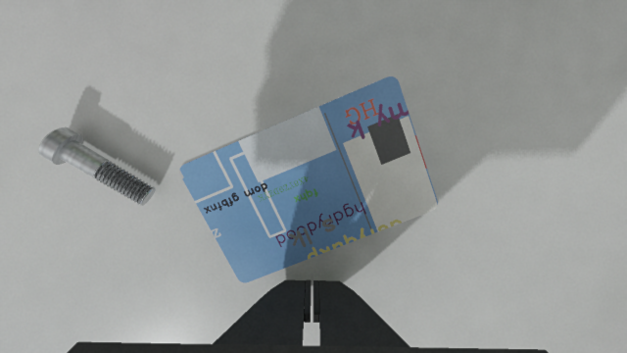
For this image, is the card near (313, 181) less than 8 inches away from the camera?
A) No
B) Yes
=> B) Yes
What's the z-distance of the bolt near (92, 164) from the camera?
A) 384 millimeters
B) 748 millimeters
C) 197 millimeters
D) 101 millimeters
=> D) 101 millimeters
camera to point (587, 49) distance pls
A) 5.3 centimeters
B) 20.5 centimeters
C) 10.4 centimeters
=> C) 10.4 centimeters
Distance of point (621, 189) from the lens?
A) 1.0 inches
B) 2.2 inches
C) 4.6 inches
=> C) 4.6 inches
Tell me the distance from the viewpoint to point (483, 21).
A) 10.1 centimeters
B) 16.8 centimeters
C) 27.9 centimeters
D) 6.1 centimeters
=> A) 10.1 centimeters
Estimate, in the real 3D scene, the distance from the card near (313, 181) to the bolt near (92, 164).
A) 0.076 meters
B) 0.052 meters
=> A) 0.076 meters
